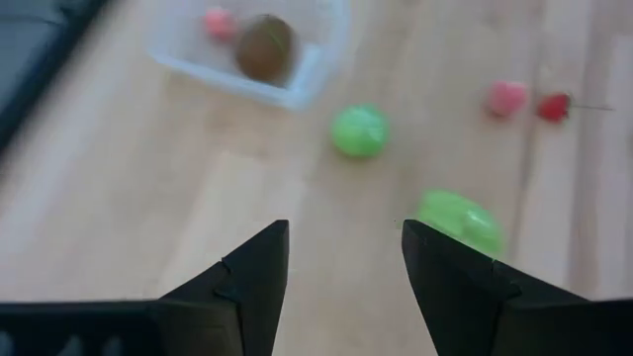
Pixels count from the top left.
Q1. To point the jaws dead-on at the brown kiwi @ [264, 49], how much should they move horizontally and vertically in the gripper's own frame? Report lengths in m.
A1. It's 0.062 m left and 0.069 m up in the gripper's frame.

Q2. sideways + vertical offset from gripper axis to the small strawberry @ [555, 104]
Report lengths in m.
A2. Go 0.216 m right and 0.021 m up.

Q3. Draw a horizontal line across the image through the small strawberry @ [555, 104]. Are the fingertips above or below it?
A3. The fingertips appear below the small strawberry @ [555, 104] in the image.

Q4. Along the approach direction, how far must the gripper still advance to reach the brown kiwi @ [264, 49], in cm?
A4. Still 22.6 cm.

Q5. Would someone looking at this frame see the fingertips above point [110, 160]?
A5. No.

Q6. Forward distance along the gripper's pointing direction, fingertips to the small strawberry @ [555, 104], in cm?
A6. Still 21.5 cm.

